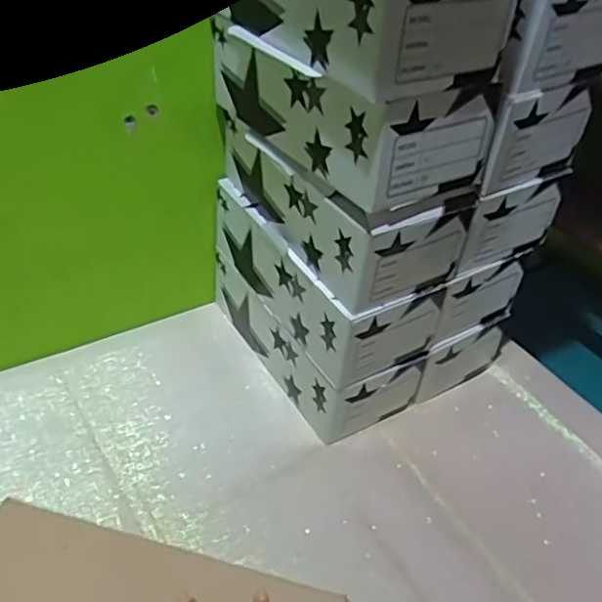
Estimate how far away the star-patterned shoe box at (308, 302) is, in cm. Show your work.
Edges: (216, 225), (432, 342)
Real size ≈ 26.7 cm
Size in the image = √((432 − 216)² + (342 − 225)²) = 246 px
Focal length ≈ 630 px
Distance from the camera = focal length × real size / size in the image = 630 × 26.7 / 246 = 68.4 cm
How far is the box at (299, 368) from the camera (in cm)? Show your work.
Edges: (215, 297), (413, 399)
Real size ≈ 26.4 cm
Size in the image = √((413 − 215)² + (399 − 297)²) = 223 px
Distance from the camera = focal length × real size / size in the image = 630 × 26.4 / 223 = 74.6 cm
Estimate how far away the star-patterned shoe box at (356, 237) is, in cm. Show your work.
Edges: (226, 170), (466, 236)
Real size ≈ 25.1 cm
Size in the image = √((466 − 226)² + (236 − 170)²) = 249 px
Distance from the camera = focal length × real size / size in the image = 630 × 25.1 / 249 = 63.5 cm
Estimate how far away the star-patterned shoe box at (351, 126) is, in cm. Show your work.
Edges: (215, 97), (483, 163)
Real size ≈ 25.0 cm
Size in the image = √((483 − 215)² + (163 − 97)²) = 276 px
Distance from the camera = focal length × real size / size in the image = 630 × 25.0 / 276 = 57.1 cm
